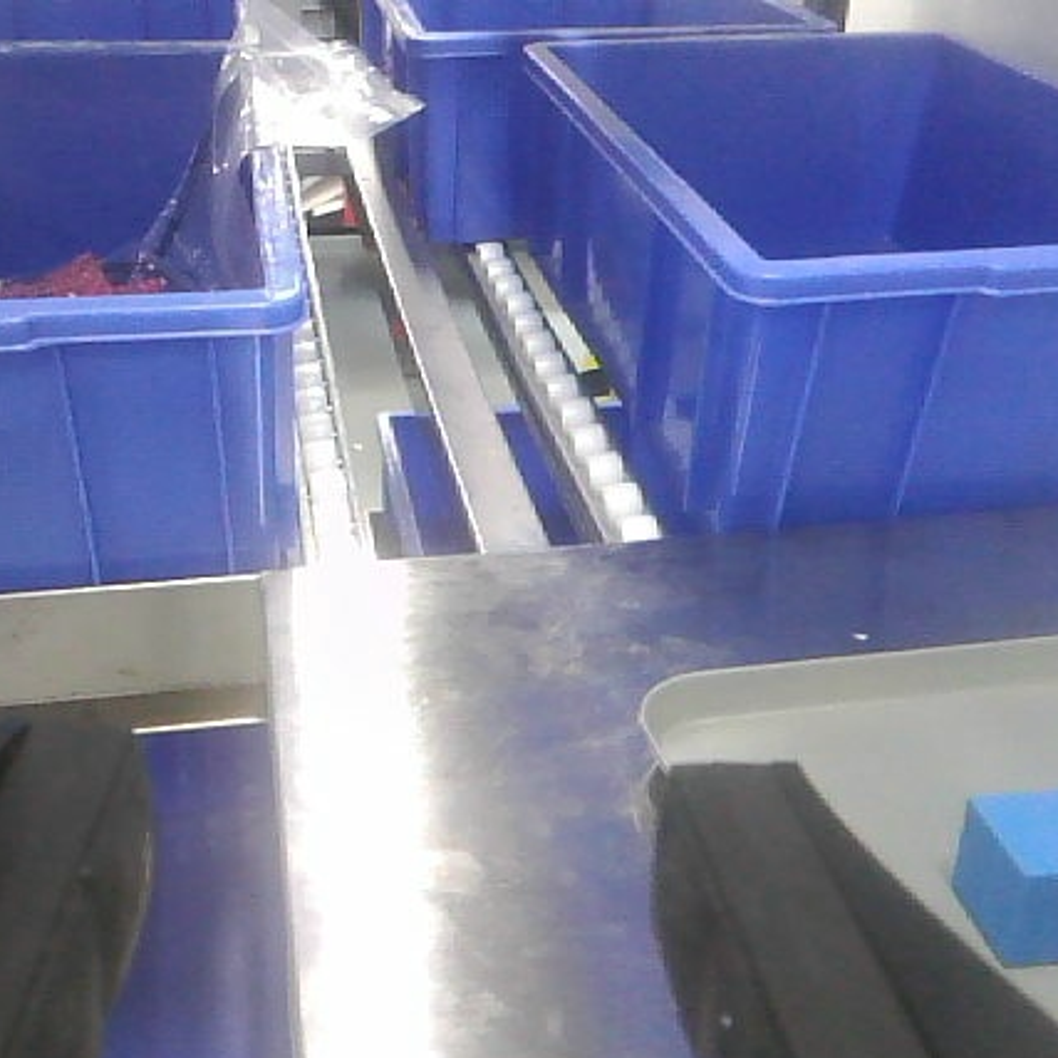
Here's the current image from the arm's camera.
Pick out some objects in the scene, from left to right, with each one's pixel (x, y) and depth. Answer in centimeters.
- clear plastic bag: [306, 90], 79.0 cm
- blue plastic bin: [457, 159], 101.8 cm

